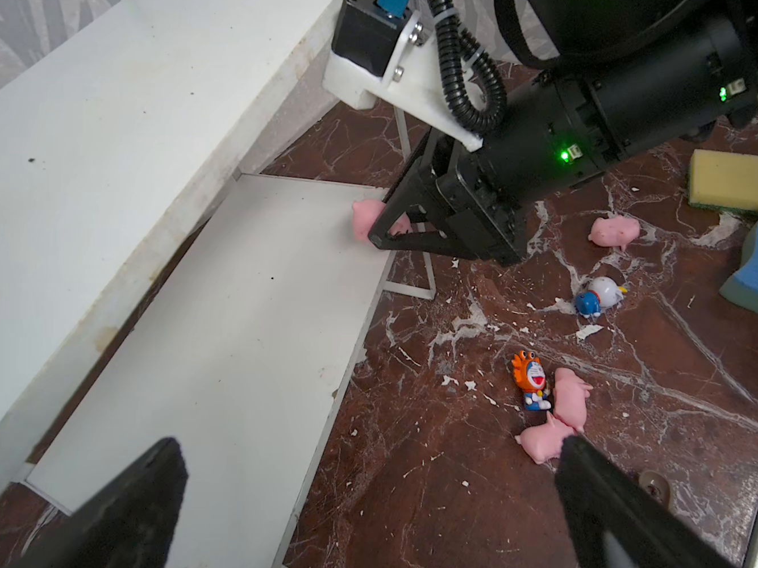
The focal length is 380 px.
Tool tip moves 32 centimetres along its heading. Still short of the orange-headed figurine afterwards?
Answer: no
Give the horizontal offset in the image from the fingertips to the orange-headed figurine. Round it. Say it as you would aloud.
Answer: fifteen centimetres to the right
